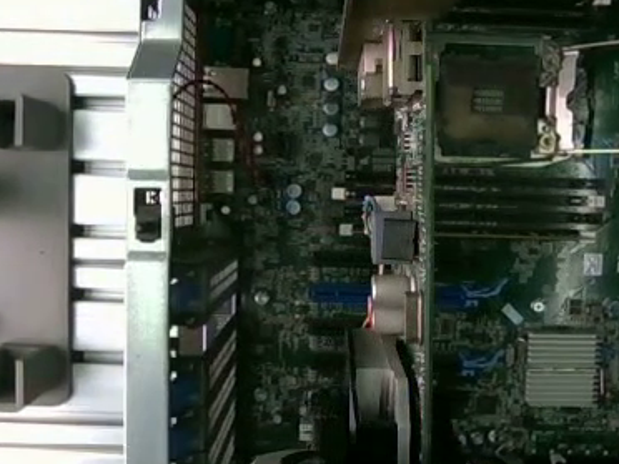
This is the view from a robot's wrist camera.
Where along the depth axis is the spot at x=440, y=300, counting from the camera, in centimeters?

roughly 38.6 centimeters

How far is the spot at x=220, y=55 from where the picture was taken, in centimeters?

roughly 38.2 centimeters

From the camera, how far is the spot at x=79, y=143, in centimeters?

roughly 41.3 centimeters

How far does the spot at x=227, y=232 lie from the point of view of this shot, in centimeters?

roughly 38.5 centimeters

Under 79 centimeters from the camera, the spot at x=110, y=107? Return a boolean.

true

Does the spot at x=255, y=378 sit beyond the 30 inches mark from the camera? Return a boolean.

false

